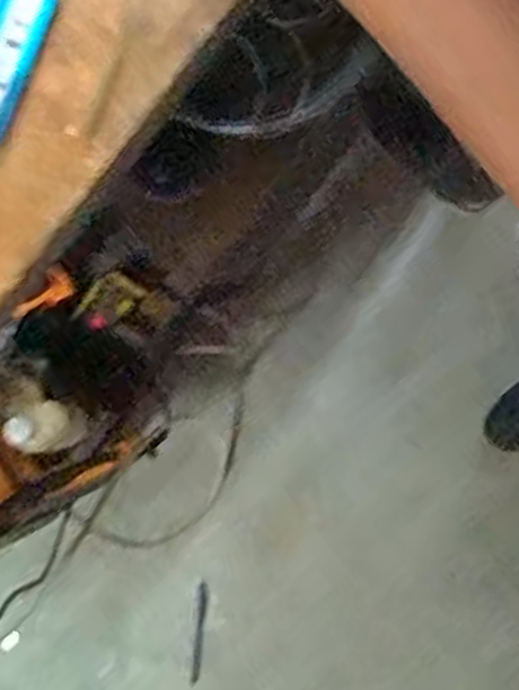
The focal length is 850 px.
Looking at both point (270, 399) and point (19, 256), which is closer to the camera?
point (19, 256)

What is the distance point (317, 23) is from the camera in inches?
40.58

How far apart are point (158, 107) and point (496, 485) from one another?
0.879 metres

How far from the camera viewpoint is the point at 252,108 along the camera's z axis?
1062 mm

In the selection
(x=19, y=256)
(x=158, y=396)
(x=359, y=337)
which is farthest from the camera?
(x=359, y=337)

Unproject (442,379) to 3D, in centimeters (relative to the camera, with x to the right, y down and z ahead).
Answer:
(27.3, 5.1, 126.6)

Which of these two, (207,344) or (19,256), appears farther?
(207,344)

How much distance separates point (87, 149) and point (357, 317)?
2.640ft

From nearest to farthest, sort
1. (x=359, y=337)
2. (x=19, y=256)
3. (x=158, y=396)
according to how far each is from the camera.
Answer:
(x=19, y=256), (x=158, y=396), (x=359, y=337)

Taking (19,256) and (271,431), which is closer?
(19,256)

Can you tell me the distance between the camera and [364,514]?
4.105 feet

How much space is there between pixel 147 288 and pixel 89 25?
1.894ft

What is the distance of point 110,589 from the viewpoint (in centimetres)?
126.6

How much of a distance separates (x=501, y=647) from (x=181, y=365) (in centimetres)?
58.6

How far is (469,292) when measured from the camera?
4.163 feet

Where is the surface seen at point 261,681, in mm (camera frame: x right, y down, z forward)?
(5, 466, 1242)

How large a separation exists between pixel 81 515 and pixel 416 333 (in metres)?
0.549

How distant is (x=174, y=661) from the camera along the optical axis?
1257mm

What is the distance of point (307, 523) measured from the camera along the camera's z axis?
1259 mm

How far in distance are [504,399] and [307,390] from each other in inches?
11.42

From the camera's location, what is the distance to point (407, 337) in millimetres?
1287

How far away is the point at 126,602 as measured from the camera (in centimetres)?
126.5

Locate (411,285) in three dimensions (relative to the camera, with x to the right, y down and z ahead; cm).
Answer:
(23.1, -9.0, 128.6)
